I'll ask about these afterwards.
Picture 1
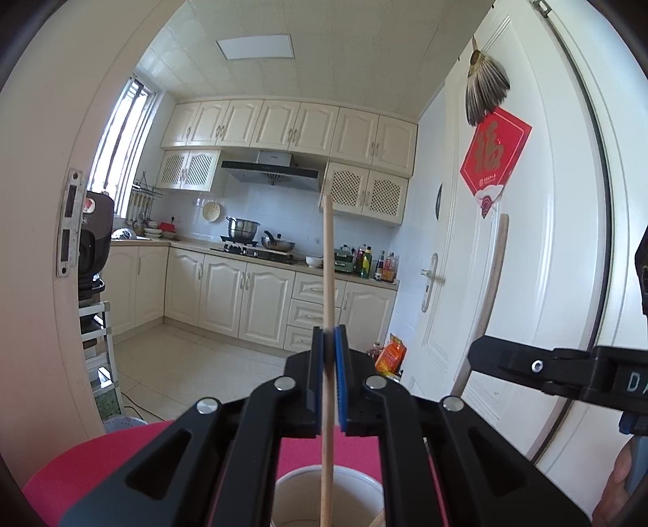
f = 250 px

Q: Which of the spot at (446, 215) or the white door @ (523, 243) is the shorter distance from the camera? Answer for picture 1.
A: white door @ (523, 243)
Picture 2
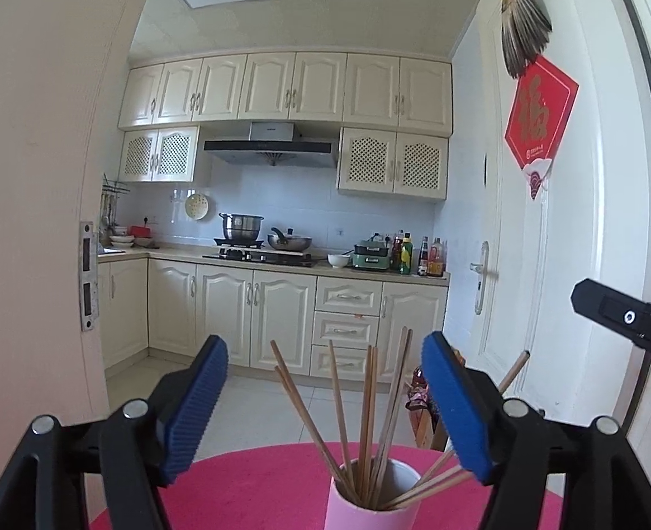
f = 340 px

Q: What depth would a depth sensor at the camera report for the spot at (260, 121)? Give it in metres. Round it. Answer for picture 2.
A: 2.2
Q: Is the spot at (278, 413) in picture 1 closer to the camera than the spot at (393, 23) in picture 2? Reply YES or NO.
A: YES.
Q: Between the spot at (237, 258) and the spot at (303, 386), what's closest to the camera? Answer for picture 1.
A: spot at (303, 386)
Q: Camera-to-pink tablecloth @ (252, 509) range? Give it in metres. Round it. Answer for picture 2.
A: 0.3
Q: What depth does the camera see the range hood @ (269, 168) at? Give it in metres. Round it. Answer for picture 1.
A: 2.0
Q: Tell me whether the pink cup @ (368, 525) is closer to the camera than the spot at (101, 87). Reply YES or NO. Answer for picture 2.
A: YES.
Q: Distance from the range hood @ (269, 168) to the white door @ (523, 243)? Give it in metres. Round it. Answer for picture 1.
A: 2.0
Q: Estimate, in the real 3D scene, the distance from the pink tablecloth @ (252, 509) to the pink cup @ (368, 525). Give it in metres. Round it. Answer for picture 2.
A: 0.2
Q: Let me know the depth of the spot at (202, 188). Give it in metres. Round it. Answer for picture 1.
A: 2.1
